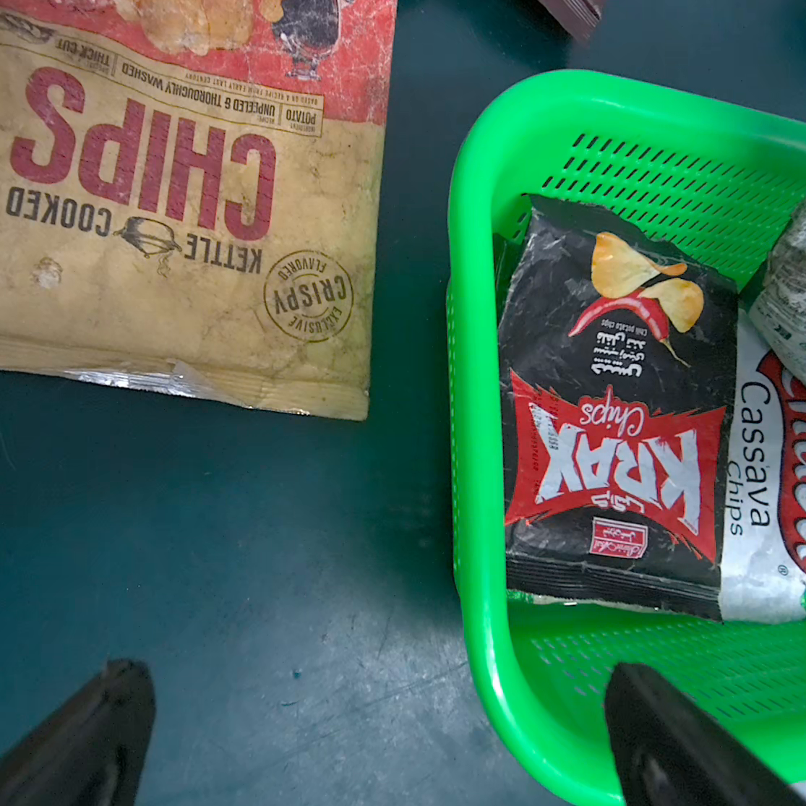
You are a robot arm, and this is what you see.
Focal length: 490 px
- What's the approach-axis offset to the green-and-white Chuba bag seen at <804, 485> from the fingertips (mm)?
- 160 millimetres
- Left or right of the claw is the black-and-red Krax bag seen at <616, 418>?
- right
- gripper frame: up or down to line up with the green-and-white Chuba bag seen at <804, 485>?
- down
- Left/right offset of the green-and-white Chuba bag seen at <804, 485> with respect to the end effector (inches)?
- 9.2 inches right
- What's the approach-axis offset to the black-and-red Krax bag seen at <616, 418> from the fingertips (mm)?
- 151 millimetres
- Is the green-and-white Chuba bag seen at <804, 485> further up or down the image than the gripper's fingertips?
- up
